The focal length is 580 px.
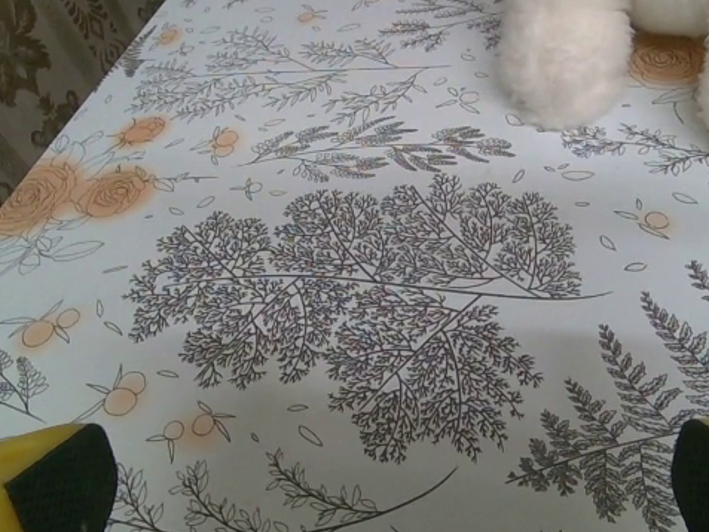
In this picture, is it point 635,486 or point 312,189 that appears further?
point 312,189

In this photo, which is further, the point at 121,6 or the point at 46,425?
the point at 121,6

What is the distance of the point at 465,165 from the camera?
8.66 inches

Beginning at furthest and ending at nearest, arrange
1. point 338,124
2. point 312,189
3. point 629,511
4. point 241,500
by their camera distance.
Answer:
point 338,124
point 312,189
point 241,500
point 629,511

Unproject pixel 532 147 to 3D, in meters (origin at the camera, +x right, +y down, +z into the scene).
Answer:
(0.069, -0.046, 0.219)

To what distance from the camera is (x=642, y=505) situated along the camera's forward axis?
5.53 inches

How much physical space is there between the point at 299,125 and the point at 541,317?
0.136m

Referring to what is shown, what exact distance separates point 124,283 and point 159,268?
0.045ft

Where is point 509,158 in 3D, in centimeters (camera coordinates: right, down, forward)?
(5.9, -4.1, 21.8)

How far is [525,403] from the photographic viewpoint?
0.528 feet

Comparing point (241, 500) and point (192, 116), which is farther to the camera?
point (192, 116)

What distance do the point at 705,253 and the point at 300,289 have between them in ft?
0.433

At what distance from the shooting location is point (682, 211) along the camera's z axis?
0.188m

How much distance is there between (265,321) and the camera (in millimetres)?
195

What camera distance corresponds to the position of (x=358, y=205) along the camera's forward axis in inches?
8.58

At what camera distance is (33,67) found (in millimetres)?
346

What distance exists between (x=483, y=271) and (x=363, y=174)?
0.066m

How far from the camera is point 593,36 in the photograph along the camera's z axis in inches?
7.81

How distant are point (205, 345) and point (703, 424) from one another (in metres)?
0.148

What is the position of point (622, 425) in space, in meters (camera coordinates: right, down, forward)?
(0.071, 0.042, 0.152)

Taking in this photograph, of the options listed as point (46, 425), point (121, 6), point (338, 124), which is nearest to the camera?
point (46, 425)

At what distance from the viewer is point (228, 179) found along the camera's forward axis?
0.789 ft

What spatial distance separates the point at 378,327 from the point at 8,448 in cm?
11.4
